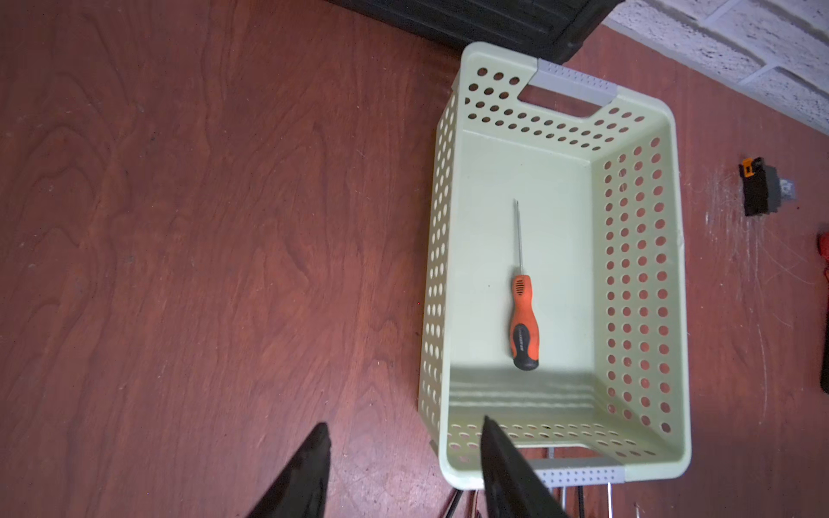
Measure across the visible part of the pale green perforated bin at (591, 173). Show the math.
Real span ≈ 29.4 cm
Edge pixels: (541, 60), (556, 486)
Span in pixels = √((556 − 541)² + (486 − 60)²) = 426 px
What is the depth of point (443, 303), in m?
0.212
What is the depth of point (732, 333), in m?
0.363
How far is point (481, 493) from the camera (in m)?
0.264
